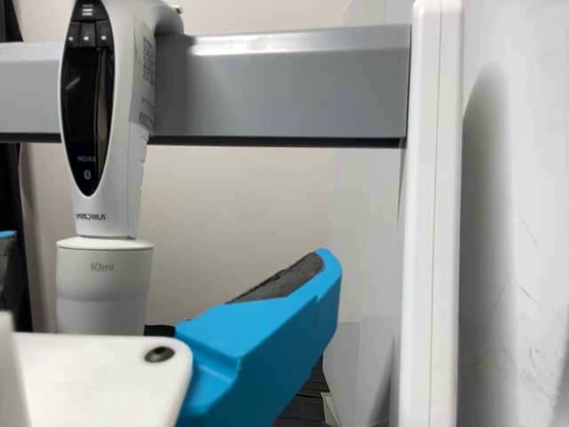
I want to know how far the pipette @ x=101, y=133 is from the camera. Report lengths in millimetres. Roughly 160 mm.
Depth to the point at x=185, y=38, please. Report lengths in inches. Estimated at 7.1 in.
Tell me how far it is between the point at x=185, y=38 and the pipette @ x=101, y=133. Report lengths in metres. Roughly 0.060 m in a straight line.
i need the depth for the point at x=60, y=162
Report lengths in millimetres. I'd estimate 944 mm.
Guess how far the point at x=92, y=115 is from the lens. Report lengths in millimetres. Roughly 160 mm.
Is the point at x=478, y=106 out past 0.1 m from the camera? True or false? true
